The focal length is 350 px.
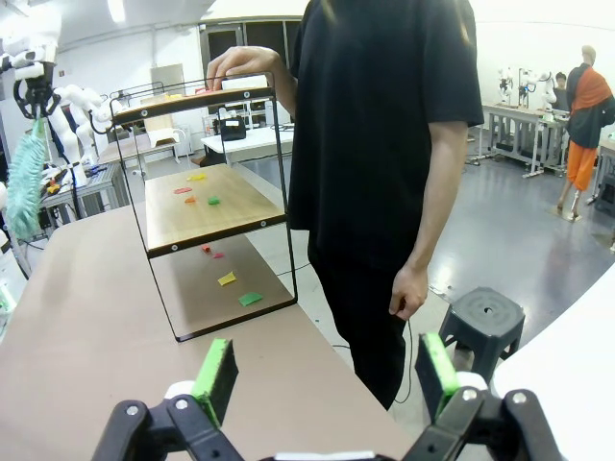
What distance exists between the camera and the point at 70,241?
888 millimetres

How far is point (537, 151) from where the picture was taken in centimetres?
361.8

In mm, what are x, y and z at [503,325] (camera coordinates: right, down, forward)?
(668, 290, 1037)

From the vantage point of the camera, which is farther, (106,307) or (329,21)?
(106,307)

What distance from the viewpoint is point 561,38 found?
341.7 cm

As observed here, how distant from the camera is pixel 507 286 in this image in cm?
185.6

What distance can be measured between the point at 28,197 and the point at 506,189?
382.4 centimetres

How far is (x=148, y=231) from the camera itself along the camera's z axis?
481mm

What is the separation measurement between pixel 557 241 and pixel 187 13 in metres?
6.042

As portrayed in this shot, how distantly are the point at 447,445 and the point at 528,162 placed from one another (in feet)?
14.985

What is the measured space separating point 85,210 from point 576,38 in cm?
623.9

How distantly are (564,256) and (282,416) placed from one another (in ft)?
8.291

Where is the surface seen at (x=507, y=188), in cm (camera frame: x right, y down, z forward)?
(213.4, -56.0, 326.0)

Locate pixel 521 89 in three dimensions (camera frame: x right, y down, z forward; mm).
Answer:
(2721, -1936, 3543)

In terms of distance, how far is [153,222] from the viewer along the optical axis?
51.5 centimetres

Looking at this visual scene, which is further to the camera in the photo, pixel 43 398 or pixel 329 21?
pixel 329 21

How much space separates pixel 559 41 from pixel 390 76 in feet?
17.491

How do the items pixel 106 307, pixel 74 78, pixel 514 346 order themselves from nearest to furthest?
1. pixel 106 307
2. pixel 514 346
3. pixel 74 78

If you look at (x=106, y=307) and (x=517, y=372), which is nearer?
(x=517, y=372)

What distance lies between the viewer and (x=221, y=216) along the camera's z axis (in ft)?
1.672

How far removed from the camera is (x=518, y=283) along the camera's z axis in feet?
6.126

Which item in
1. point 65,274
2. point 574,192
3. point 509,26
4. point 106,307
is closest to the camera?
point 106,307

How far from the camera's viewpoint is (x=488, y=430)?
8.5 cm
